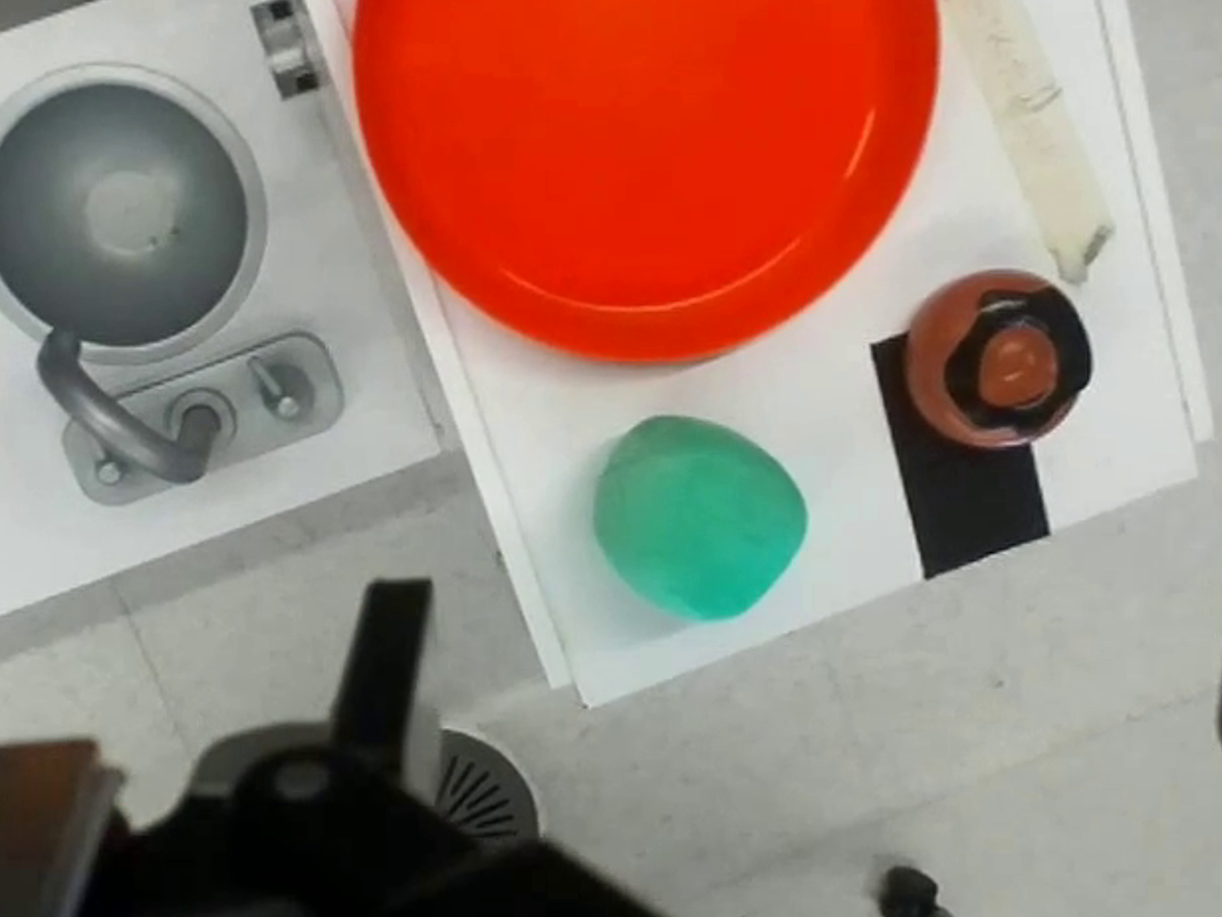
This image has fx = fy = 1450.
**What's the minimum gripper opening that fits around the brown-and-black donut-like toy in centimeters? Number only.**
6.0

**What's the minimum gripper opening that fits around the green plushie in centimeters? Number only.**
6.3

